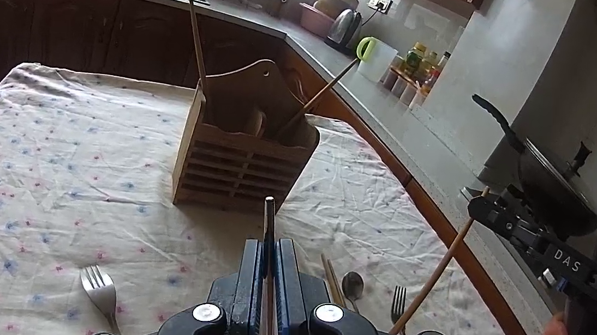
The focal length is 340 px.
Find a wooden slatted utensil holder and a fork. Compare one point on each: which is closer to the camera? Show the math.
Wooden slatted utensil holder: at (231, 163), depth ≈ 38.8 cm
Fork: at (97, 284), depth ≈ 26.2 cm
Compare the depths: 26.2 < 38.8
Closer: fork
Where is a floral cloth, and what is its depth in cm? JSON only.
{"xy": [61, 183], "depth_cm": 34.6}
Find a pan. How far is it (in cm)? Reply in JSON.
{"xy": [549, 195], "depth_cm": 56.5}
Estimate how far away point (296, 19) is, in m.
1.825
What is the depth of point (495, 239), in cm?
56.6
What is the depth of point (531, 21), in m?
0.696
